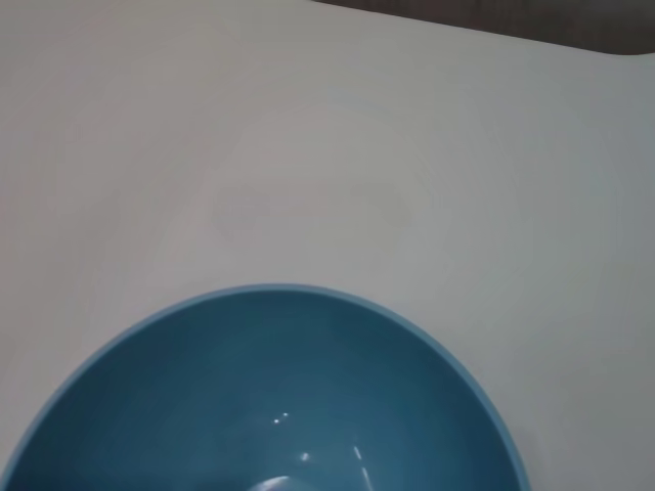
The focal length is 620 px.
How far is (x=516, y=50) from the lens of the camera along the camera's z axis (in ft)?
1.37

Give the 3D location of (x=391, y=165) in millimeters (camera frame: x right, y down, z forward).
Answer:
(33, -47, 358)

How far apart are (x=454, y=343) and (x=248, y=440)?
0.10 metres

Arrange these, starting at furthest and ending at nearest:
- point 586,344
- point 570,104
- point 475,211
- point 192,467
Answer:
point 570,104 → point 475,211 → point 586,344 → point 192,467

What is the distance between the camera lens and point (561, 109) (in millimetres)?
377

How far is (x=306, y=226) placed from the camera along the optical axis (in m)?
0.33

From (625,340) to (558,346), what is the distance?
0.03m

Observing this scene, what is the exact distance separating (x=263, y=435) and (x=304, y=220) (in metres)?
0.12

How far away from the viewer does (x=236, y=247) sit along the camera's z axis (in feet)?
1.07

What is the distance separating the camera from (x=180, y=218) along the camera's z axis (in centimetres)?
34.2

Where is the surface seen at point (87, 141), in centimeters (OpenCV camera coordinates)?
(-15.3, -6.6, 38.8)

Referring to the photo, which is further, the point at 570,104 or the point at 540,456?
the point at 570,104

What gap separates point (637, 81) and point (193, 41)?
0.30m

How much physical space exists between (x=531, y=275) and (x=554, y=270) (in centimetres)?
1.2

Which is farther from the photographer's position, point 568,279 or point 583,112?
point 583,112

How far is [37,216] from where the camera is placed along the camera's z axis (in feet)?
1.15

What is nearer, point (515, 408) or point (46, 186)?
point (515, 408)

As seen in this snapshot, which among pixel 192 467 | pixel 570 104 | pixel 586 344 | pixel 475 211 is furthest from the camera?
pixel 570 104

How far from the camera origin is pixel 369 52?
42.8 cm

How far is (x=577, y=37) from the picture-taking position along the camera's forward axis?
0.44 metres

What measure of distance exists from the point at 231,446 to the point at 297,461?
0.03m

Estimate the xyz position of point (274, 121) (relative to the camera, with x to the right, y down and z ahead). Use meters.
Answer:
(-0.037, -0.079, 0.389)

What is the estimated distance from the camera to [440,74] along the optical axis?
40.7cm
